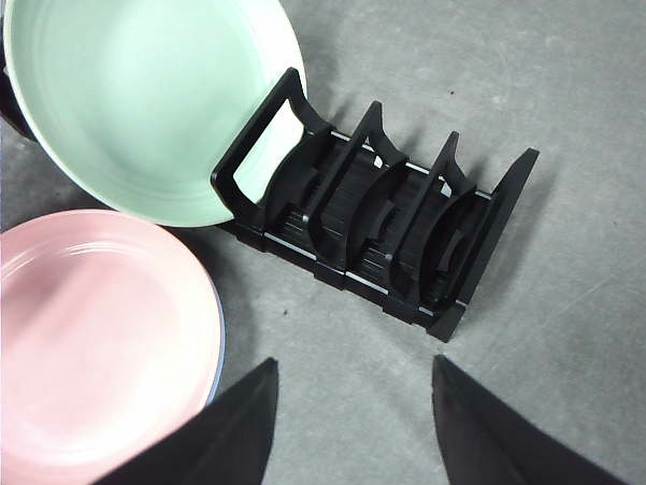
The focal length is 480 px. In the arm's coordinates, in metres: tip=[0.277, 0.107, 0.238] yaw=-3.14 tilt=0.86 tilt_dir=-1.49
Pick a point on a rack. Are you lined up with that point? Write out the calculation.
Rack: at (376, 226)
Where the gripper would land if lowered straight down: (378, 458)
Offset right in the picture ≈ 0.002 m
Offset up in the picture ≈ 0.157 m
Picture right, in the arm's axes = (cos(yaw), sin(yaw)) = (cos(-3.14), sin(-3.14)) = (-1.000, -0.002)
Picture up, in the arm's axes = (-sin(yaw), cos(yaw)) = (0.002, -1.000)
Move = offset right × picture right + offset up × picture up = 0.002 × (-1.000, -0.002) + 0.157 × (0.002, -1.000) = (-0.002, -0.157) m
New position = tip + move = (0.277, 0.107) + (-0.002, -0.157) = (0.275, -0.050) m
Length of the move = √((-0.002)² + (-0.157)²) = 0.157 m
Lined up (within 0.02 m)? 0.157 ≥ 0.02, so no
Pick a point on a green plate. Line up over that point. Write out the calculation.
Green plate: at (140, 97)
Where the gripper would land if lowered straight down: (378, 458)
Offset right in the picture ≈ -0.155 m
Offset up in the picture ≈ 0.216 m
Picture right, in the arm's axes = (cos(yaw), sin(yaw)) = (cos(-3.14), sin(-3.14)) = (-1.000, -0.002)
Picture up, in the arm's axes = (-sin(yaw), cos(yaw)) = (0.002, -1.000)
Move = offset right × picture right + offset up × picture up = -0.155 × (-1.000, -0.002) + 0.216 × (0.002, -1.000) = (0.155, -0.216) m
New position = tip + move = (0.277, 0.107) + (0.155, -0.216) = (0.432, -0.109) m
Length of the move = √(0.155² + (-0.216)²) = 0.266 m
Lined up to begin with (within 0.02 m)? 0.266 ≥ 0.02, so no
